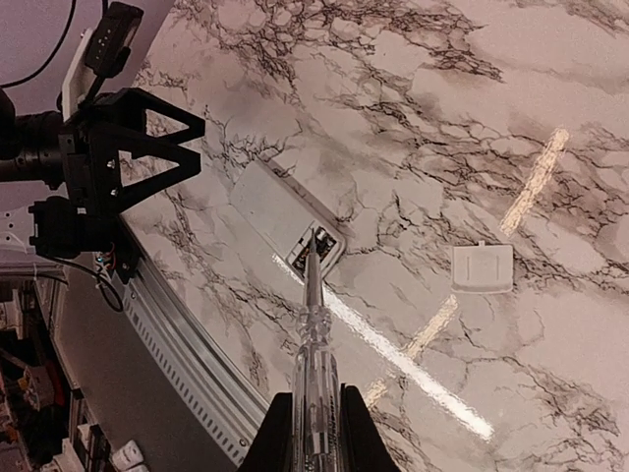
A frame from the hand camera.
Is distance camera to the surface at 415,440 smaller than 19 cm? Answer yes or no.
no
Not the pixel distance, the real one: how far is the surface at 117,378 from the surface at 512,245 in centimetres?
63.8 cm
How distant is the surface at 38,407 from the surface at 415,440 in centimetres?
253.3 cm
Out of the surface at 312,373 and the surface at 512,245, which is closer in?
the surface at 312,373
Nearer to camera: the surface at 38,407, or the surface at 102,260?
the surface at 102,260
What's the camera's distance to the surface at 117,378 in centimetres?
51.8 cm
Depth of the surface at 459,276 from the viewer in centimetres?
24.2 cm
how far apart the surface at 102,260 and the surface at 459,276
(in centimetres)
49.8 cm
